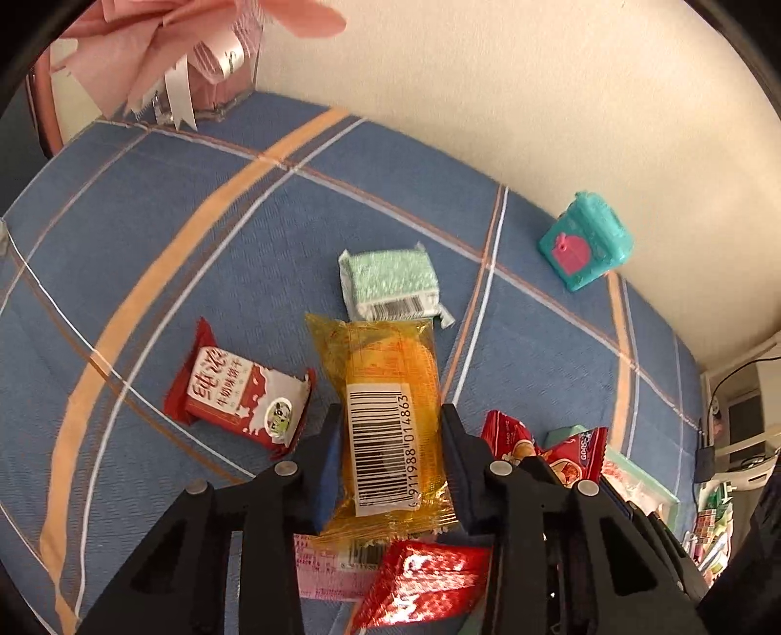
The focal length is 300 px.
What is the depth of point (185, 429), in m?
0.142
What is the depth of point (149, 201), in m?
0.183
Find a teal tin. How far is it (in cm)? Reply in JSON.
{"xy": [586, 243], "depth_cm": 24.2}
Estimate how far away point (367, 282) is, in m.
0.187
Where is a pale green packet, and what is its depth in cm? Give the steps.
Pixel: (394, 285)
Edge pixels: (343, 294), (438, 285)
Span in pixels = √((438 − 343)² + (294 − 285)²) = 95 px
Physical span ≈ 6.3 cm
Depth = focal length × physical span / span in pixels = 300 × 6.3 / 95 = 19.9 cm
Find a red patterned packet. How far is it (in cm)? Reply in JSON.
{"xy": [250, 400], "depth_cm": 14.1}
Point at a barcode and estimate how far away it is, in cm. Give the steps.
Pixel: (383, 439)
Edge pixels: (351, 450), (417, 445)
Span in pixels = √((417 − 351)² + (450 − 445)²) = 66 px
Physical span ≈ 2.3 cm
Depth = focal length × physical span / span in pixels = 300 × 2.3 / 66 = 10.5 cm
